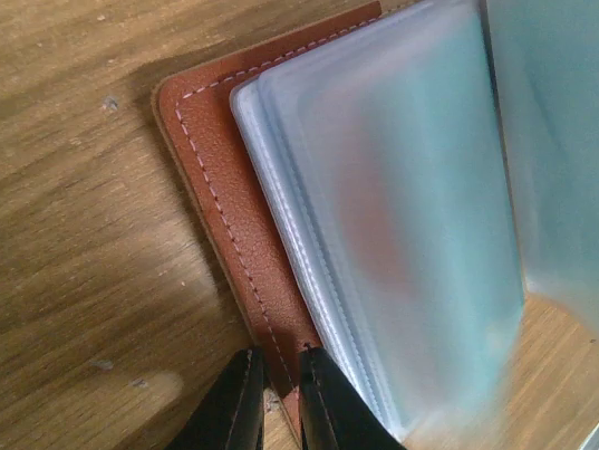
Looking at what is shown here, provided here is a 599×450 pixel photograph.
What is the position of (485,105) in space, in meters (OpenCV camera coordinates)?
(0.049, -0.031, 0.116)

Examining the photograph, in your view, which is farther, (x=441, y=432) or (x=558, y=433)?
(x=558, y=433)

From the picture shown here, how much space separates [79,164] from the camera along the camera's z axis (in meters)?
0.071

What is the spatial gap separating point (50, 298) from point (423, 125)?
0.284 feet

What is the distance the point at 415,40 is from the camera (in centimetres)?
9.9

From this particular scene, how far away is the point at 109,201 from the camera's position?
0.075m

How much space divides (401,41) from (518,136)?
0.150 feet

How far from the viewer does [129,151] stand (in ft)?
0.247

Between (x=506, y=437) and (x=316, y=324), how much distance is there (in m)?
0.114

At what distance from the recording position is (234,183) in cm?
8.4

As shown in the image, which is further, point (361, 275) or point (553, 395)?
point (553, 395)

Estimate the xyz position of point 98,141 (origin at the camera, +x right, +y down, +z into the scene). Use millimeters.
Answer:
(-34, -14, 72)

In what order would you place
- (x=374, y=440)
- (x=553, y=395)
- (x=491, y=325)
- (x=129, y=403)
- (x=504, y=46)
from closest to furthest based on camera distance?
(x=374, y=440), (x=129, y=403), (x=504, y=46), (x=491, y=325), (x=553, y=395)

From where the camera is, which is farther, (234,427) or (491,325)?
(491,325)

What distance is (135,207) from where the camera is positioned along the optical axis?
78 mm

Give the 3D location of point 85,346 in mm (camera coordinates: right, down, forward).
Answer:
(-39, 22, 77)

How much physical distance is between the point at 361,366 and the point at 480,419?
7.2cm

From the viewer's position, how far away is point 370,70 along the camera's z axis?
0.303 ft

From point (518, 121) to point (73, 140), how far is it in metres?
0.106

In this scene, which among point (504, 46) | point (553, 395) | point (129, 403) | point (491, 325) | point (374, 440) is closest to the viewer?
point (374, 440)

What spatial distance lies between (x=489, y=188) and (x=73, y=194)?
10.6cm

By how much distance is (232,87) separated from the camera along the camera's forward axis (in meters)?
0.080

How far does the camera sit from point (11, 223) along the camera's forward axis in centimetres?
6.7
